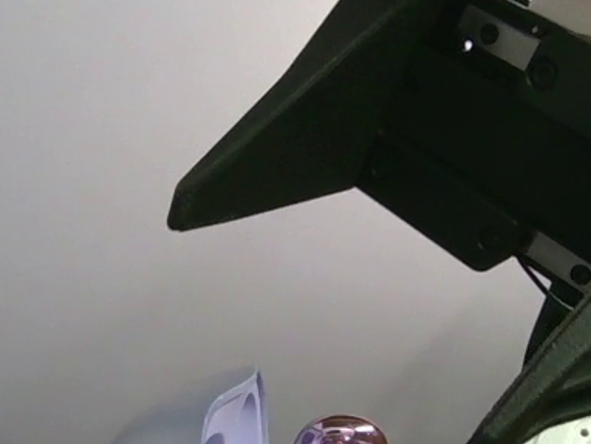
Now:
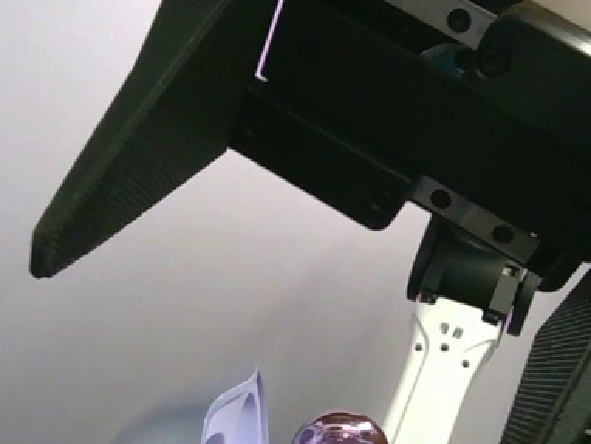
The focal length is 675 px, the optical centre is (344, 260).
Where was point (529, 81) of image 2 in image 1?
moved
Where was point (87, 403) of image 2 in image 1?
out of view
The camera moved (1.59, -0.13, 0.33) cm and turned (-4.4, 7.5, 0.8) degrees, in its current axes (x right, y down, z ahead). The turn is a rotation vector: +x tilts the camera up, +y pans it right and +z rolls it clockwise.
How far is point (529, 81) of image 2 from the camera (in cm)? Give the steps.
Same point in image 1: it moved, so can't triangulate
Estimated depth ≈ 14.8 cm
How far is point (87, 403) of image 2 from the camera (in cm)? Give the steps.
Same point in image 1: out of view, so can't triangulate
Estimated depth ≈ 69.7 cm
